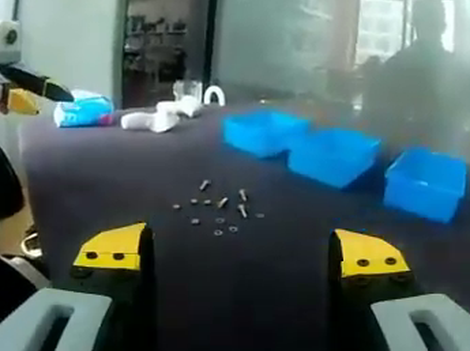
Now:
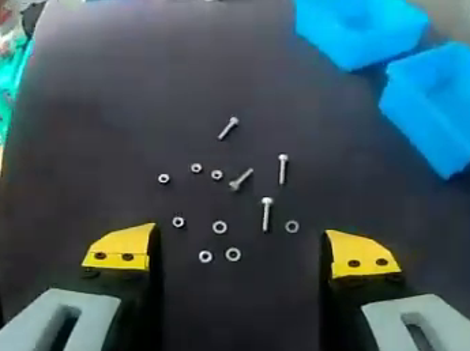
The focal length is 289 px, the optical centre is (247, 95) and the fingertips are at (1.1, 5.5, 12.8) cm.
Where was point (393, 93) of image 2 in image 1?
[294, 155]
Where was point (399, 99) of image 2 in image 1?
[300, 156]
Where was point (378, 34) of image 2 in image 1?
[280, 132]
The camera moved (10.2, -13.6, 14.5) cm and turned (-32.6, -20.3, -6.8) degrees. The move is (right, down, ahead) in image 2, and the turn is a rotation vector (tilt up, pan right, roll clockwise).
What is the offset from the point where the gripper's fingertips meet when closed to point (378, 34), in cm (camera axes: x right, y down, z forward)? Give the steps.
In image 1: (280, 132)
Lens distortion: too large to triangulate
Depth by eye ≈ 30.0 cm
Right of the camera ≈ 14.9 cm
Down from the camera ≈ -6.9 cm
From the fingertips = (right, down, depth) - fingertips = (14.9, -6.9, 30.0) - (1.1, 5.5, 12.8) = (13.8, -12.4, 17.2) cm
Between the fingers? no
